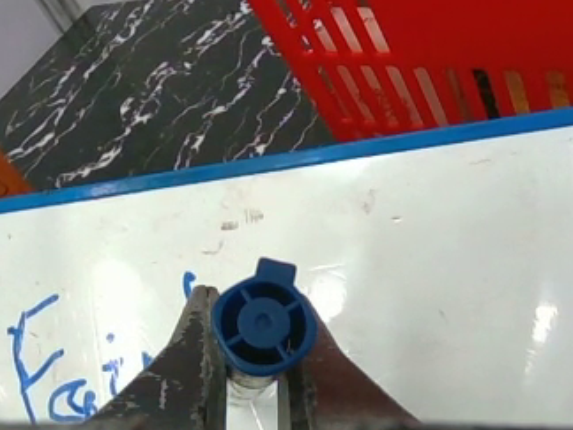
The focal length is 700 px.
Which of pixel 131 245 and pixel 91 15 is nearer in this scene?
pixel 131 245

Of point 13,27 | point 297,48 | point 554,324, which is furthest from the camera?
point 13,27

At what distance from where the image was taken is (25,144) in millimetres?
678

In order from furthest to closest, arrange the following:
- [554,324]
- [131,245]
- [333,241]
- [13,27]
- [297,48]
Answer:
[13,27]
[297,48]
[131,245]
[333,241]
[554,324]

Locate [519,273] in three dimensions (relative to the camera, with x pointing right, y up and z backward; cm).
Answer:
(7.1, -1.8, -21.4)

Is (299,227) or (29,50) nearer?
(299,227)

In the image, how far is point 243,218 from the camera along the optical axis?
0.240 metres

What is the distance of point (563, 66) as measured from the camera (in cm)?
28.6

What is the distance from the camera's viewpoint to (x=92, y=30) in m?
0.817

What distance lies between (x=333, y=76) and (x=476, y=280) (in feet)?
0.590

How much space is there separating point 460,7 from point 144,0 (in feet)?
1.987

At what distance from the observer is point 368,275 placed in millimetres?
227

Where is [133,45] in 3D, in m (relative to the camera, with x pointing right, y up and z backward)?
(-0.165, 0.183, -0.744)

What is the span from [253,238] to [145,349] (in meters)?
0.058

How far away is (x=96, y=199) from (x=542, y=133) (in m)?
0.157

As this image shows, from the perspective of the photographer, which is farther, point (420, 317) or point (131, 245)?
point (131, 245)

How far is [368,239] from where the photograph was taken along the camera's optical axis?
0.746 feet

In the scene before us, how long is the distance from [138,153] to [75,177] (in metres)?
0.063

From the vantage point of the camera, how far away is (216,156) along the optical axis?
21.28 inches

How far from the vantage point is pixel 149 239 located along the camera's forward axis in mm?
251

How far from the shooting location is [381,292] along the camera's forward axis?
0.742 feet

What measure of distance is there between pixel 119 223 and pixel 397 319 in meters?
0.106

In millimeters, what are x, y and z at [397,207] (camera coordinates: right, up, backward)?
(35, 2, -225)
